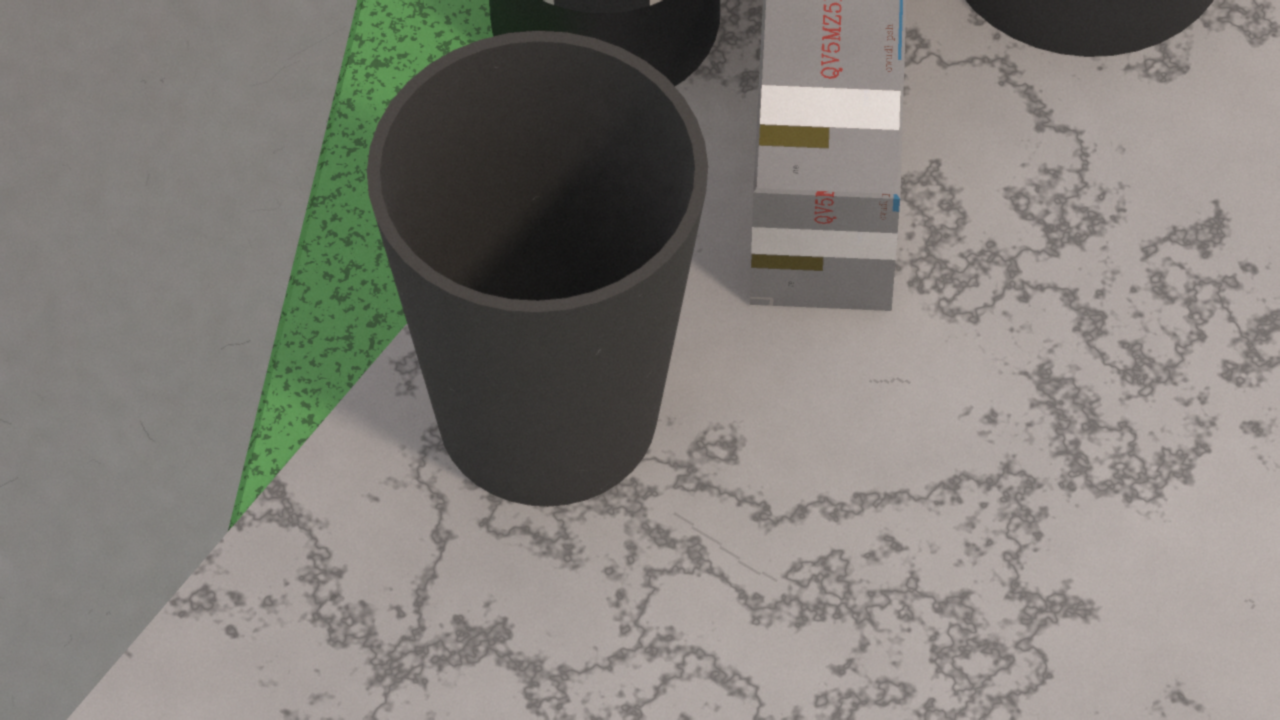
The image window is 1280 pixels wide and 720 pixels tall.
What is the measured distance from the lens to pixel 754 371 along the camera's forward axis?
1129 millimetres

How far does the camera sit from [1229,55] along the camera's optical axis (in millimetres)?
1180

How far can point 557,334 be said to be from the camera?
3.362ft

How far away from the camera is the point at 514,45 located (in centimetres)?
105.4

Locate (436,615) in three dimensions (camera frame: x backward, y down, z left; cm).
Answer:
(-109.3, 6.1, 4.9)

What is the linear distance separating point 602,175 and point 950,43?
13.7 centimetres

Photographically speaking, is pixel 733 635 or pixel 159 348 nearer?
pixel 733 635

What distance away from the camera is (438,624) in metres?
1.091

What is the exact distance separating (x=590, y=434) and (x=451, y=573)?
0.053 m

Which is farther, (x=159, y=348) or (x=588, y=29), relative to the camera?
(x=159, y=348)

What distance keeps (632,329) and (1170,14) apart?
0.688 ft

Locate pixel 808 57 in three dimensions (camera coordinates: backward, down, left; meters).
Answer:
(-1.117, -0.074, -0.041)

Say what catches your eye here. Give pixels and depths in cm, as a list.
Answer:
- cup [540, 219]: 110.2 cm

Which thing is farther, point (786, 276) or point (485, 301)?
point (786, 276)

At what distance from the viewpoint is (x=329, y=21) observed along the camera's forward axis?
6.512 ft

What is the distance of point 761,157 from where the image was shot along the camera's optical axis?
3.613ft

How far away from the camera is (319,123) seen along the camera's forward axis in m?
1.956

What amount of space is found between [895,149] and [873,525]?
0.298 feet
